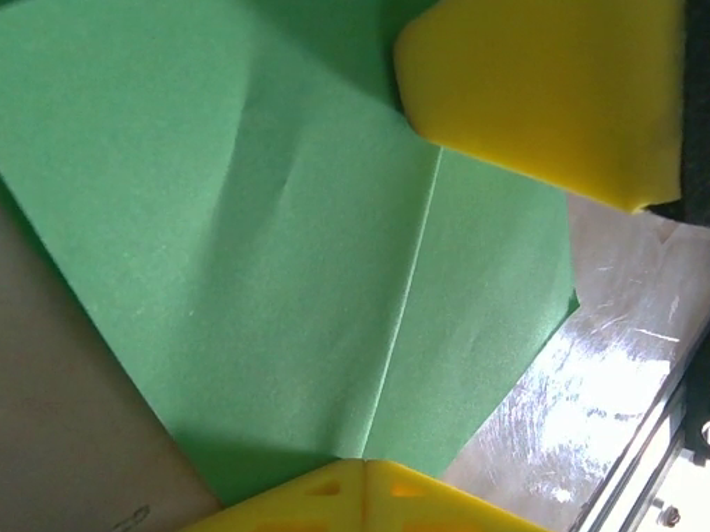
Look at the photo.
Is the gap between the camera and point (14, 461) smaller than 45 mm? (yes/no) No.
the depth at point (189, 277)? About 66 mm.
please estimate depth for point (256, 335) About 75 mm.
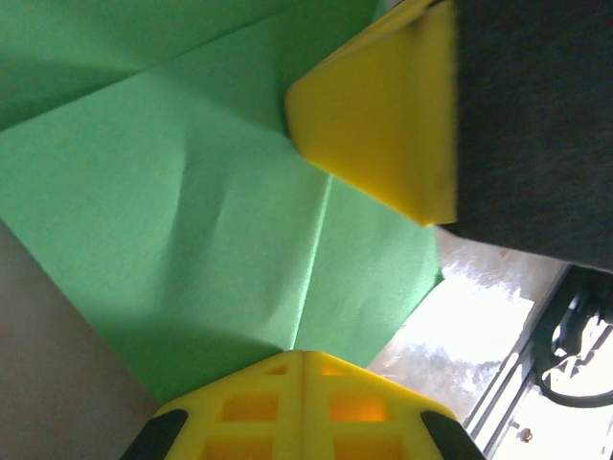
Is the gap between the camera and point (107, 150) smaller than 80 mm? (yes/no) Yes.
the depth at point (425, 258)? About 133 mm.
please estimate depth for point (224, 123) About 74 mm.
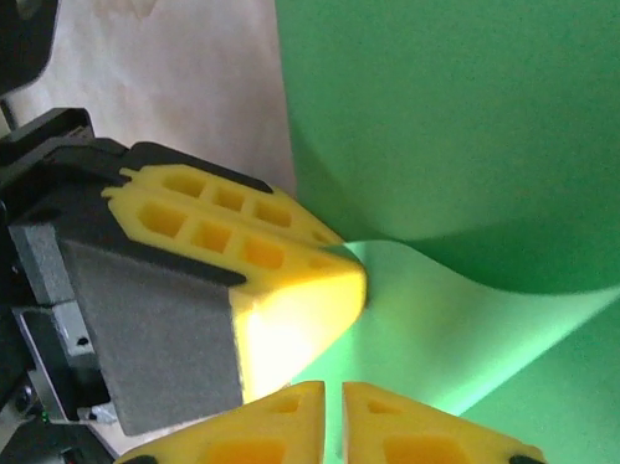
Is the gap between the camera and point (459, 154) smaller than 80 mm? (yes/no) No.
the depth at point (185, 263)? About 102 mm.
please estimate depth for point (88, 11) About 226 mm.
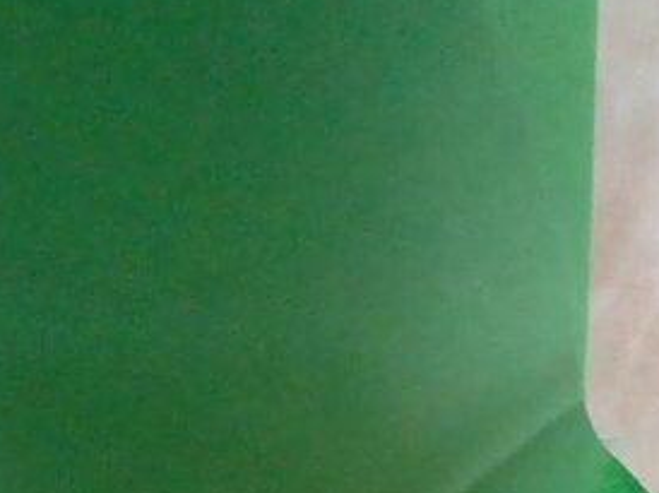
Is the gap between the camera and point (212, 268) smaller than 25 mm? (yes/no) No.
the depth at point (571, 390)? About 83 mm.
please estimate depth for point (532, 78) About 69 mm.
